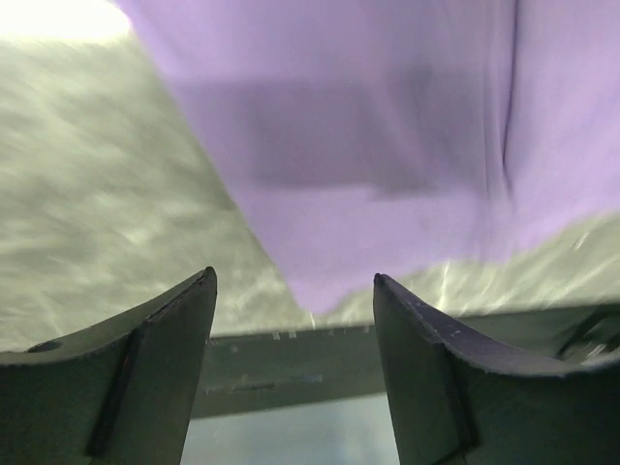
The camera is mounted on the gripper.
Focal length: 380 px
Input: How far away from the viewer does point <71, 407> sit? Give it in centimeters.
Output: 6.1 cm.
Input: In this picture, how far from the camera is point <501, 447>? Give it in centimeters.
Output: 5.7 cm.
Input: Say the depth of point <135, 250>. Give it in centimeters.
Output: 18.3 cm.
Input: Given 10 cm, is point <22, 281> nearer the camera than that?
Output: No.
